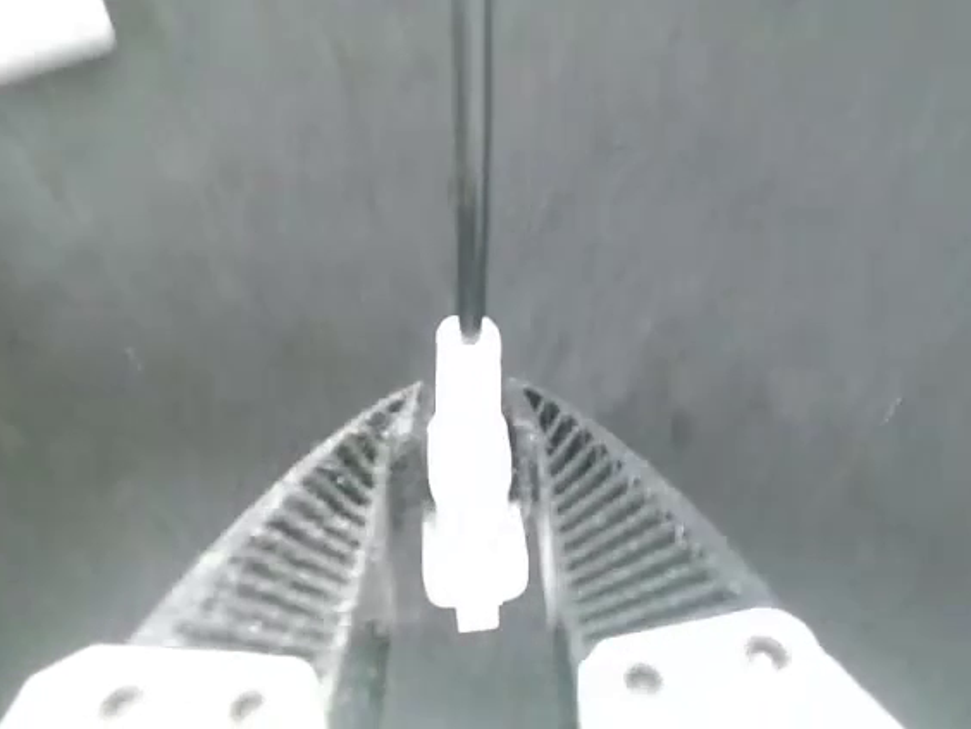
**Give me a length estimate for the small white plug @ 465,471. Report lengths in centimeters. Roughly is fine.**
4

